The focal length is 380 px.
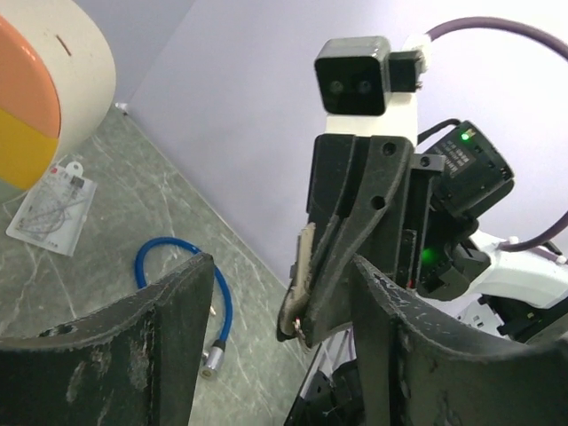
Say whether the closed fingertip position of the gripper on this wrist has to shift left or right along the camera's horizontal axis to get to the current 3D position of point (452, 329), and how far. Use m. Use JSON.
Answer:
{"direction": "right", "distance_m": 0.035}

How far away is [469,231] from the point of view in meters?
0.304

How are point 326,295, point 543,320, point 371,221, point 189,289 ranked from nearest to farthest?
point 189,289, point 326,295, point 371,221, point 543,320

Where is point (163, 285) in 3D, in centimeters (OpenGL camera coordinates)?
(-3.3, -2.0, -10.7)

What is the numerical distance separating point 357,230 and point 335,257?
20 mm

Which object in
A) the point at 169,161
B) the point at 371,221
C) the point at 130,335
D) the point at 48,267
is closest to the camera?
the point at 130,335

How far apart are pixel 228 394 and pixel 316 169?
1.491ft

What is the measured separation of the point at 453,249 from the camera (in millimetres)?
317

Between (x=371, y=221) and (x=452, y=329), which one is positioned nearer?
(x=452, y=329)

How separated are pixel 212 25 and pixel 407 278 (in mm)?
784

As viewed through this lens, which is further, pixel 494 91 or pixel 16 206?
pixel 494 91

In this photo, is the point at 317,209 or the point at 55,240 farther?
the point at 55,240

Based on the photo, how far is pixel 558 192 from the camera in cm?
70.3

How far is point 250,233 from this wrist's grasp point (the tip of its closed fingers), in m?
0.769

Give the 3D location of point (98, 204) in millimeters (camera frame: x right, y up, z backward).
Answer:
(-305, 14, -640)

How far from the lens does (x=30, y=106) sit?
15.49 inches

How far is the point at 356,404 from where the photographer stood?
1.800 ft

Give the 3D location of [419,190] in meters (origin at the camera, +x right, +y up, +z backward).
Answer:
(0.081, 0.014, -0.228)

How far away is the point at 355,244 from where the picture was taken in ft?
0.611

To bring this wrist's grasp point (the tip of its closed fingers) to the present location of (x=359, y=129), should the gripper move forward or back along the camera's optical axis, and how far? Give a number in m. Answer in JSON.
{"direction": "forward", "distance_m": 0.087}

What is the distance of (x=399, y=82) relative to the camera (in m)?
0.224

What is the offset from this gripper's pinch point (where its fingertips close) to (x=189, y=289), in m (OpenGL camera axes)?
(-0.026, -0.004, 0.036)

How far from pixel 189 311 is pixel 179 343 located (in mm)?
11

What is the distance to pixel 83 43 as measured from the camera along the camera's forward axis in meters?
0.462

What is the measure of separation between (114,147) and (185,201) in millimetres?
172

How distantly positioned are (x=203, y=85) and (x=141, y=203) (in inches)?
12.52

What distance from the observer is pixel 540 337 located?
456mm
